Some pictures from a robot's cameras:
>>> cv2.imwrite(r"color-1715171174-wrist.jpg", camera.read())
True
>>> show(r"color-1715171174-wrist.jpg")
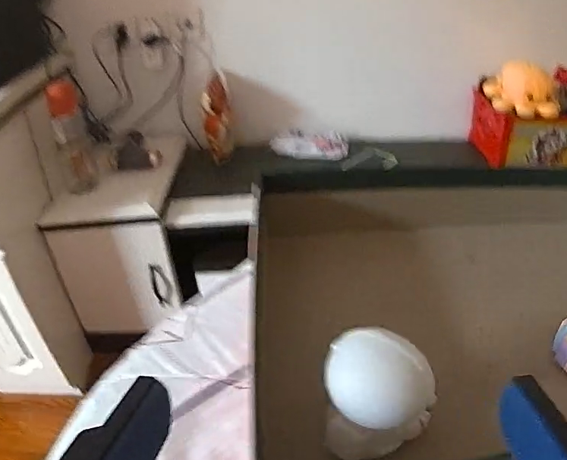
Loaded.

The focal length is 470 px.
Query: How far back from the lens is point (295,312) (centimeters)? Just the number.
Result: 28.8
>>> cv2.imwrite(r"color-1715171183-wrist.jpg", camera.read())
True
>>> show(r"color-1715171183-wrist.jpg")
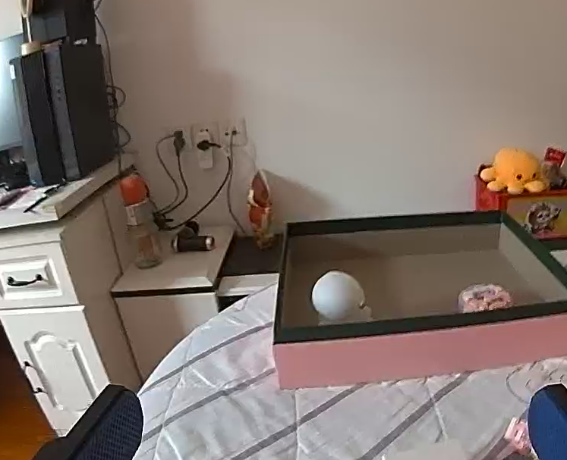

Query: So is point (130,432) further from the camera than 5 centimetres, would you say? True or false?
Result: True
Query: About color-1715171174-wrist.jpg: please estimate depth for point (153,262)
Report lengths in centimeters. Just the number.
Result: 100.2
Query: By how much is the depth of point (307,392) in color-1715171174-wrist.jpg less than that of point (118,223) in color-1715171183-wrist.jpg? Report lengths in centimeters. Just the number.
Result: 101.3
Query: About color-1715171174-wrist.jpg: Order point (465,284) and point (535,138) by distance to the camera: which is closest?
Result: point (465,284)
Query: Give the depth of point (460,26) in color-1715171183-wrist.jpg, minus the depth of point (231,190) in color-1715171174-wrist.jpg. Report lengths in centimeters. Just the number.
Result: 20.4
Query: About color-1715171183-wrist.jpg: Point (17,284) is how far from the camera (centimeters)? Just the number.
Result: 101.8
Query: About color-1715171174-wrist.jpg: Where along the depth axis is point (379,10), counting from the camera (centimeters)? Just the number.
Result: 106.2
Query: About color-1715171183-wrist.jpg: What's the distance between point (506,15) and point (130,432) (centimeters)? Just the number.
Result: 152.3
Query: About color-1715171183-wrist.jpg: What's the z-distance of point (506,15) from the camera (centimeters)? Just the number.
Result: 123.0
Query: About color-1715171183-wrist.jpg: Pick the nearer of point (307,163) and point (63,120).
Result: point (63,120)
